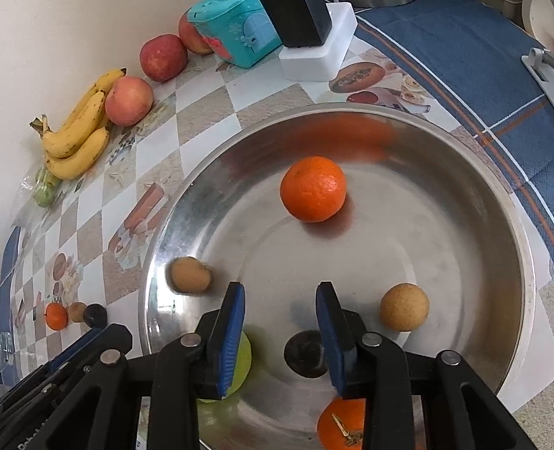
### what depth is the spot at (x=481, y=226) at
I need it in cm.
Approximately 11.6 cm.

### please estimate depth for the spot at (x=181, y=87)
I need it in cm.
Approximately 31.0 cm.

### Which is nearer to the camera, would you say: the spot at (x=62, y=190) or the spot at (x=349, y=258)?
The spot at (x=349, y=258).

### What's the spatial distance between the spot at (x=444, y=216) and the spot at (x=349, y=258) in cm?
Approximately 6.4 cm.

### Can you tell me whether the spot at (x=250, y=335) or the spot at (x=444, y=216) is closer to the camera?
The spot at (x=444, y=216).

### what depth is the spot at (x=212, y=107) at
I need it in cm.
Approximately 26.2 cm.

